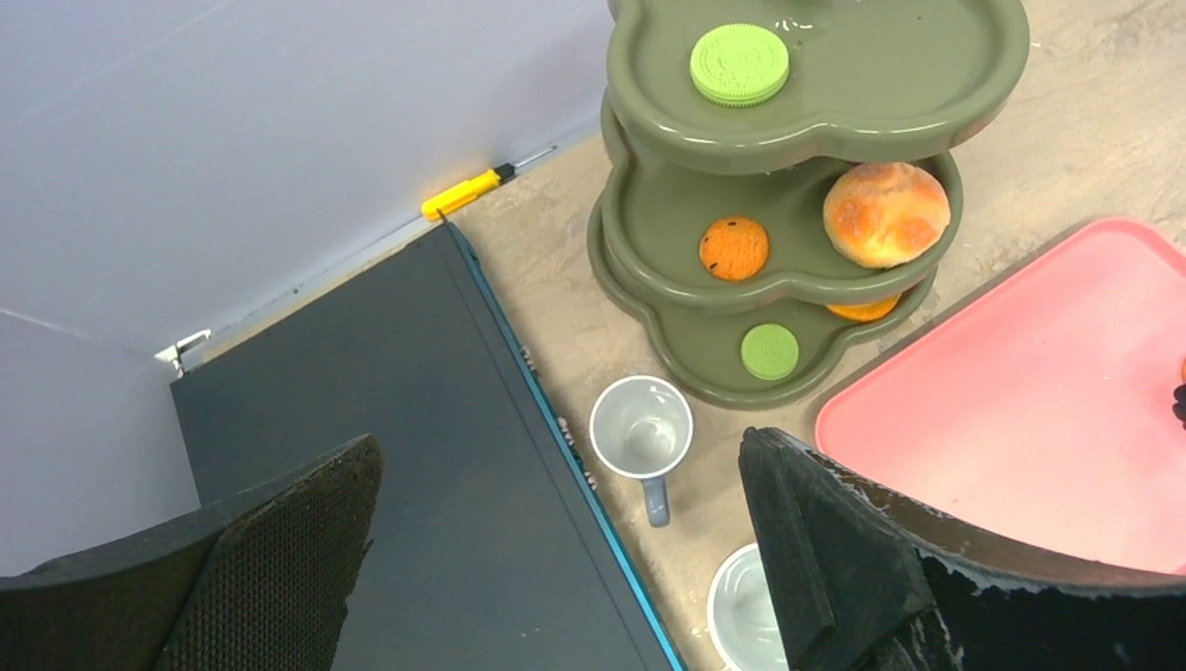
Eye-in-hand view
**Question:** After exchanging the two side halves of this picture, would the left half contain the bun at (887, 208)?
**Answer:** yes

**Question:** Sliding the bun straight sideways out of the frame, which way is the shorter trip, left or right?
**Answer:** right

